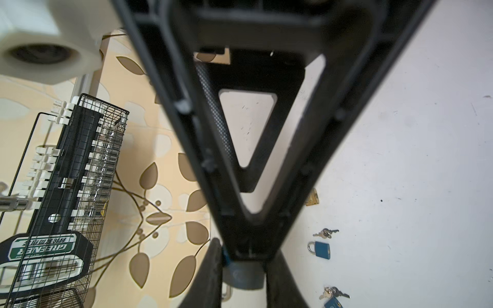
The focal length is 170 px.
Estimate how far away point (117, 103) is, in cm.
54.4
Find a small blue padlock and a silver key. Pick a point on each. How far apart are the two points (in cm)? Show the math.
Small blue padlock: pixel (322, 248), depth ≈ 32.7 cm
Silver key: pixel (326, 233), depth ≈ 33.4 cm
Difference in the image plane ≈ 2.6 cm
Depth difference = 33.4 − 32.7 = 0.7 cm
Total distance = √(difference in the image plane² + depth difference²) = √(2.6² + 0.7²) = 2.7 cm
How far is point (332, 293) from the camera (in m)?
0.31
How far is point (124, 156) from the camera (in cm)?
52.4
